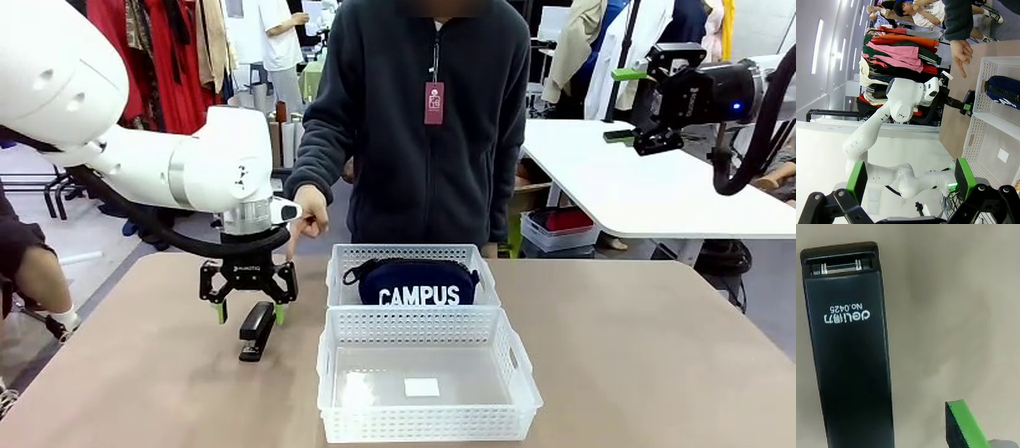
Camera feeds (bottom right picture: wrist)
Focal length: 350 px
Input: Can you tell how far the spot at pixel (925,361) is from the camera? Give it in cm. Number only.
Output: 18.5
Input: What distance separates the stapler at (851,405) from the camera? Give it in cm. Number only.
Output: 13.2
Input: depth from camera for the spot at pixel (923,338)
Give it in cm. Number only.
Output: 17.7
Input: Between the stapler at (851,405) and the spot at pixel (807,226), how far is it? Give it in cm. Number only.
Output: 7.5
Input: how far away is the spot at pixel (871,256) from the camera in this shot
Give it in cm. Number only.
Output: 12.7
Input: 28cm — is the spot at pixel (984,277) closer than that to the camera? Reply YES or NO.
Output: YES.
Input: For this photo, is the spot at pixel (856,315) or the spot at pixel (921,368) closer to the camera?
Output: spot at pixel (856,315)
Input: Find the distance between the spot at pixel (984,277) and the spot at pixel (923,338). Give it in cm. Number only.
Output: 4.2
